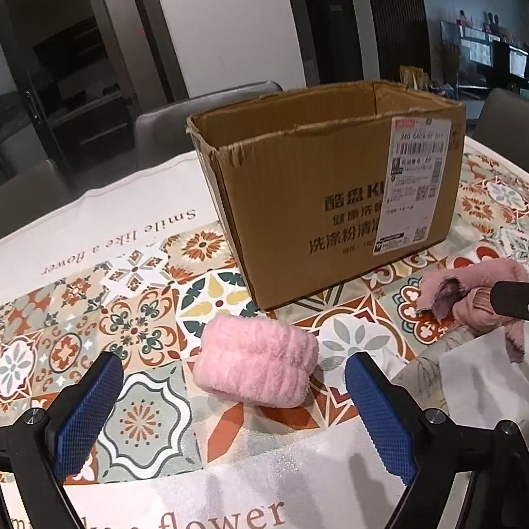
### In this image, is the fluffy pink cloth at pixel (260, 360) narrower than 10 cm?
yes

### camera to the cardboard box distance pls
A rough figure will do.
18 cm

